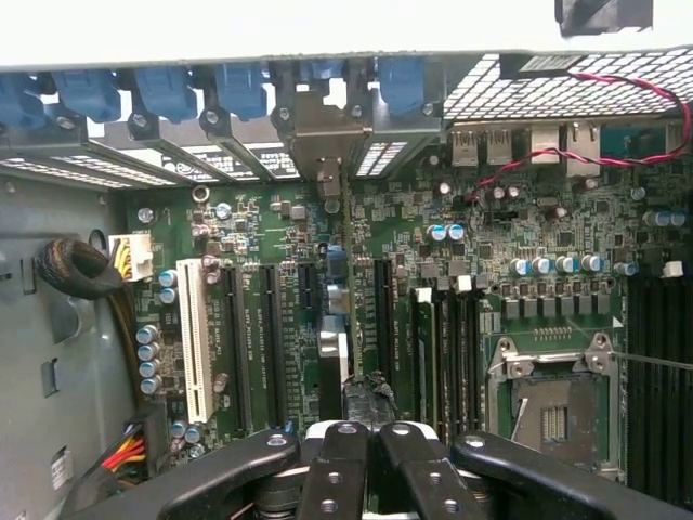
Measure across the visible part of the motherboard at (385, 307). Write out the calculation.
Real size ≈ 27.4 cm
Edge pixels: (136, 298), (627, 316)
Size in the image = √((627 − 136)² + (316 − 298)²) = 491 px
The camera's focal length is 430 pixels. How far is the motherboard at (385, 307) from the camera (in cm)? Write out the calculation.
Depth = focal length × real size ÷ size in the image = 430 × 27.4 ÷ 491 = 24.0 cm
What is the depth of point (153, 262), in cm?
22.8
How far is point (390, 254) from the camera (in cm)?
23.4
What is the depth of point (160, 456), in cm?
22.2
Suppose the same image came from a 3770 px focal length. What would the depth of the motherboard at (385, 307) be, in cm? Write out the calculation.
Depth = focal length × real size ÷ size in the image = 3770 × 27.4 ÷ 491 = 210.4 cm
